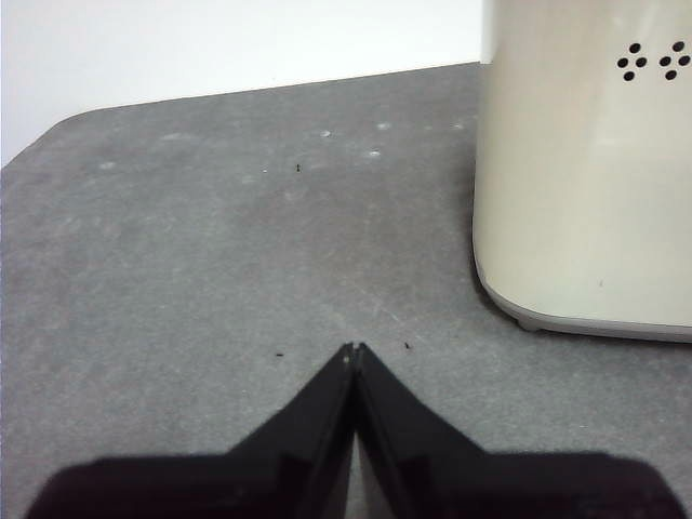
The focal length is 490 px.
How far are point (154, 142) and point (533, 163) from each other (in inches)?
19.00

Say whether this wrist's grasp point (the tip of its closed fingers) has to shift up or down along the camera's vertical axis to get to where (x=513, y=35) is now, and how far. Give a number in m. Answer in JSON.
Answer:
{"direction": "up", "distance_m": 0.113}

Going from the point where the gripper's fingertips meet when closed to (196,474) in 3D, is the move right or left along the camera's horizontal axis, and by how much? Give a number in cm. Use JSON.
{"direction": "left", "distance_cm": 1.8}

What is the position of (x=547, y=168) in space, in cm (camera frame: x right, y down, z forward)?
(8.0, -3.8, 20.3)

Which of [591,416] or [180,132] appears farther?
[180,132]

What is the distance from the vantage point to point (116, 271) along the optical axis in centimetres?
36.0

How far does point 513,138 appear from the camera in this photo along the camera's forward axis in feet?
0.69

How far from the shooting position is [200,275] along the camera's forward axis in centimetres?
34.5

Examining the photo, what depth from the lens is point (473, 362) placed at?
25.5 cm

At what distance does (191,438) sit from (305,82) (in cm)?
55.8

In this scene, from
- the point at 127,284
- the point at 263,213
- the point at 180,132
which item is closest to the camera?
the point at 127,284

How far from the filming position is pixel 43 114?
26.93 inches

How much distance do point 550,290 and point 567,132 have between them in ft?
0.26

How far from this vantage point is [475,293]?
298mm

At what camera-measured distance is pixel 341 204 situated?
0.40m

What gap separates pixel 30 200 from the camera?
477mm

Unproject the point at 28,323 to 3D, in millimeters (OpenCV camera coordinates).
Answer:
(-213, 42, 322)

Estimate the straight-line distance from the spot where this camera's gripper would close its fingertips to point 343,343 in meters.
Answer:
0.14

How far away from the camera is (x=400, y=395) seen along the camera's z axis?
0.10 m

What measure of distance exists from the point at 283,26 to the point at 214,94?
13.4cm

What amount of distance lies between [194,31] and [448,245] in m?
0.49

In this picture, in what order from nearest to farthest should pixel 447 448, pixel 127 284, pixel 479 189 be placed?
pixel 447 448, pixel 479 189, pixel 127 284

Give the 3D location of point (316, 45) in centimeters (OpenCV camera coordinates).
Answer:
(-5.0, -28.5, 65.5)

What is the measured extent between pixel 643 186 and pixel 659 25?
0.06 m

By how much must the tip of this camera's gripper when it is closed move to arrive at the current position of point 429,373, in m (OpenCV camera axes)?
(0.039, 0.031, 0.119)

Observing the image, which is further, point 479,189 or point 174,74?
point 174,74

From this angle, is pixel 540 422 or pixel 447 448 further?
pixel 540 422
